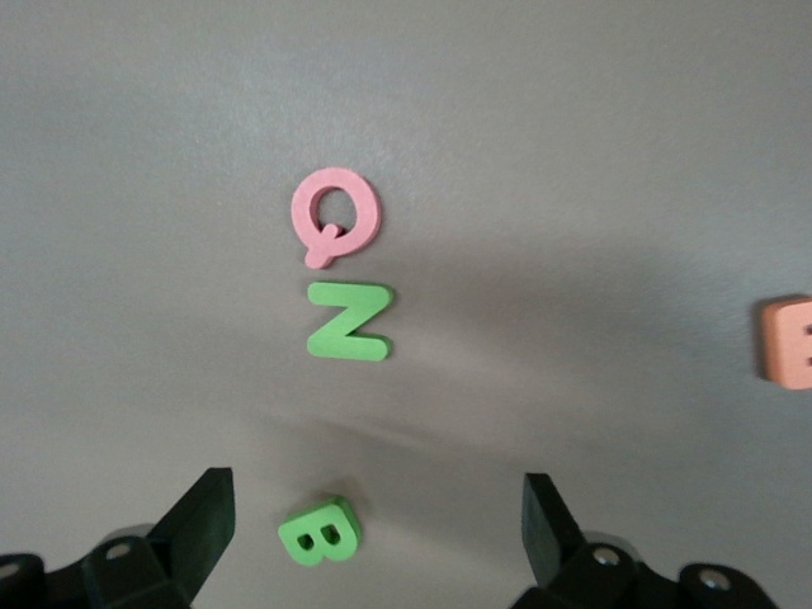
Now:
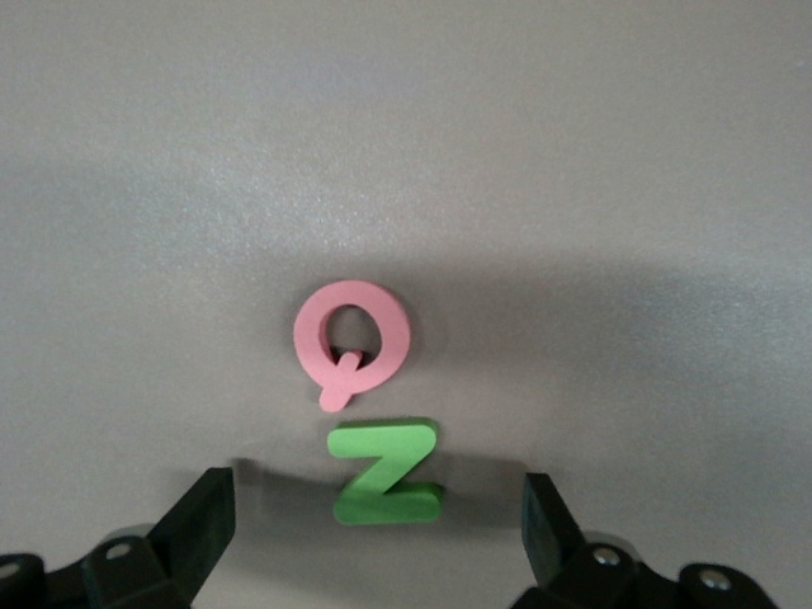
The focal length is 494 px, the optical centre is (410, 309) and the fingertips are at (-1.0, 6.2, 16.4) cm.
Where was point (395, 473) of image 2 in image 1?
[356, 321]
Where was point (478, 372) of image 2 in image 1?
[431, 255]
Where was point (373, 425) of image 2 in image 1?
[344, 283]
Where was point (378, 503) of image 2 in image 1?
[340, 340]
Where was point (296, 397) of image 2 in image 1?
[288, 258]
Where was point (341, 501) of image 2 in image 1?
[313, 338]
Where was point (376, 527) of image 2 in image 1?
[337, 360]
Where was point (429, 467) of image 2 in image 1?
[382, 322]
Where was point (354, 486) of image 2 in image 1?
[324, 327]
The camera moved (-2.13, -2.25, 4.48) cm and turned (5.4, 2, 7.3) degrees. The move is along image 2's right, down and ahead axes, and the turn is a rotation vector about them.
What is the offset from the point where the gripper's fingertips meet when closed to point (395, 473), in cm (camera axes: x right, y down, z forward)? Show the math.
In image 1: (356, 321)
Lens distortion: small
Without the rotation = (356, 321) rotated by (-5.4, -2, -7.3) degrees = (343, 376)
Disparity in y = 376 - 473 = -97 px
Pixels from centre = 376 - 309 = 67 px
Depth = (focal length · move down - pixels from centre · move ahead) / disparity = (494 · (-2.25) - 67 · 4.48) / (-97) = (-1111.5 - 300.16) / (-97) = -1411.66 / (-97) = 14.6 cm
Right of the camera = (x - centre x) · depth / focal length = (395 - 410) · 14.6 / 494 = -0.4 cm
Down from the camera = (y - centre y) · depth / focal length = (473 - 309) · 14.6 / 494 = 4.8 cm
Offset = (right, down, depth) - fingertips = (-0.4, 4.8, 14.6) - (-1.0, 6.2, 16.4) = (0.6, -1.4, -1.8) cm
Would closing now pinch that exact spot? maybe
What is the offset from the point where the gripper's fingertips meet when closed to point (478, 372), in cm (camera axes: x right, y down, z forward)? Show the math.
In image 1: (431, 255)
Lens distortion: small
Without the rotation = (431, 255) rotated by (-5.4, -2, -7.3) degrees = (410, 301)
Disparity in y = 301 - 372 = -71 px
Pixels from centre = 301 - 309 = -8 px
Depth = (focal length · move down - pixels from centre · move ahead) / disparity = (494 · (-2.25) - (-8) · 4.48) / (-71) = (-1111.5 - (-35.84)) / (-71) = -1075.66 / (-71) = 15.2 cm
Right of the camera = (x - centre x) · depth / focal length = (478 - 410) · 15.2 / 494 = 2.1 cm
Down from the camera = (y - centre y) · depth / focal length = (372 - 309) · 15.2 / 494 = 1.9 cm
Offset = (right, down, depth) - fingertips = (2.1, 1.9, 15.2) - (-1.0, 6.2, 16.4) = (3.1, -4.3, -1.2) cm
Would closing now pinch that exact spot? no
